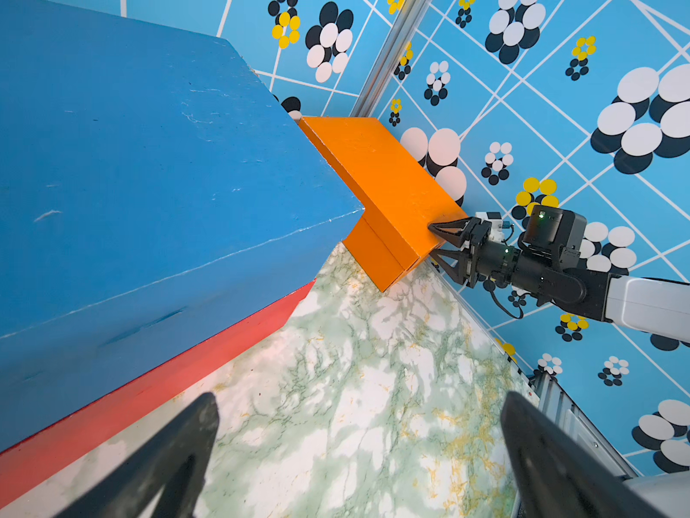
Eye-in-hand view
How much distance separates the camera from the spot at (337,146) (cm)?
Looks like 54.7 cm.
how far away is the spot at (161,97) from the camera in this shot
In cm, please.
It's 22.1 cm away.
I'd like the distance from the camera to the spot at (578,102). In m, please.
0.482 m or so.
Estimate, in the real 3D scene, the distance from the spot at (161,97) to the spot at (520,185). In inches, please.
That's roughly 24.3 in.
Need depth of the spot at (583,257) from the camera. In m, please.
About 0.546 m from the camera.
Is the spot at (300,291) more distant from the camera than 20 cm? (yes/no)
yes
